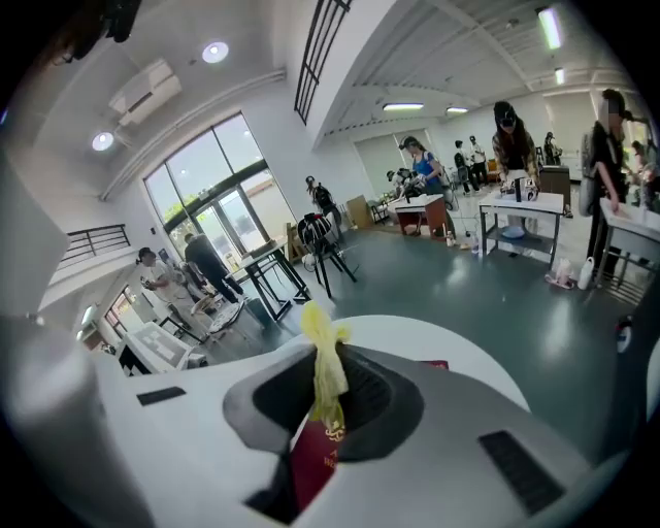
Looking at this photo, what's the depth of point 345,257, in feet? It's about 8.3 feet away.
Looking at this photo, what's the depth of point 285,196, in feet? It's about 12.2 feet away.
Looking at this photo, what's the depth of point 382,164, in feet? It's about 13.6 feet away.
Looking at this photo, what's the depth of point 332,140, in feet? It's about 11.7 feet away.
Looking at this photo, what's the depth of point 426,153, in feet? It's about 5.6 feet away.
